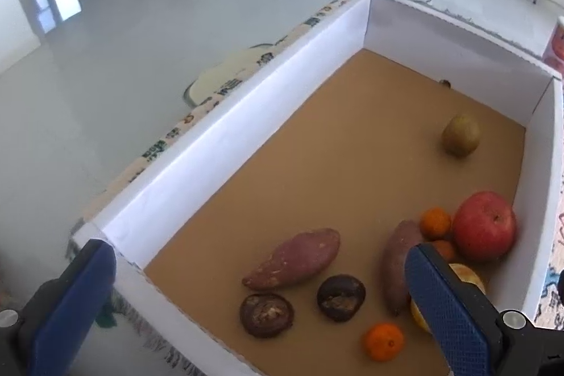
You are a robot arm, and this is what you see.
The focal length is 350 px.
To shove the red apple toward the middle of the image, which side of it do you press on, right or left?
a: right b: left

a

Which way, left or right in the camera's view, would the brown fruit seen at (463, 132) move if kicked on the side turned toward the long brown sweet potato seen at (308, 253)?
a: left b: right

b

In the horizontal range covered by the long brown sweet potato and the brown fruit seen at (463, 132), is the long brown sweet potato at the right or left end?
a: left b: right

a

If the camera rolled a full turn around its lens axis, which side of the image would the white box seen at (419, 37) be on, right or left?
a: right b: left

a

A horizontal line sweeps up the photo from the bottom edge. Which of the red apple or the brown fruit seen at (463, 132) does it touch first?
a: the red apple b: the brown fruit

a

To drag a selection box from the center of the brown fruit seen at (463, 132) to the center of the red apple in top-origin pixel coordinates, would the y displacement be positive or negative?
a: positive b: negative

a

